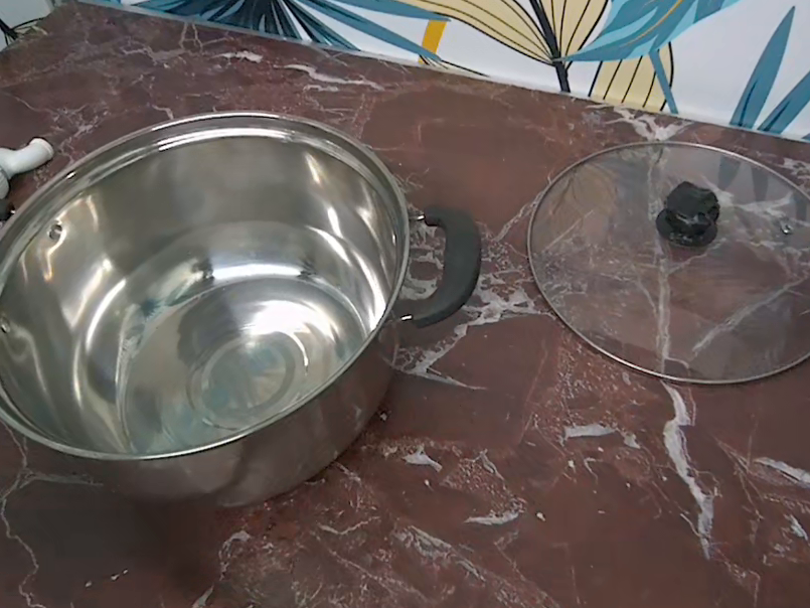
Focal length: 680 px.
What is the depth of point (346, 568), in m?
0.411
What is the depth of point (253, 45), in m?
0.761
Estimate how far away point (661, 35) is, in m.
0.636
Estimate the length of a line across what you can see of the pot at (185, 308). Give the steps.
Physical size ~ 26.4 cm
Edges: (38, 190), (374, 410)
Size in the image = sqrt((374 - 38)**2 + (410 - 190)**2) = 402 px
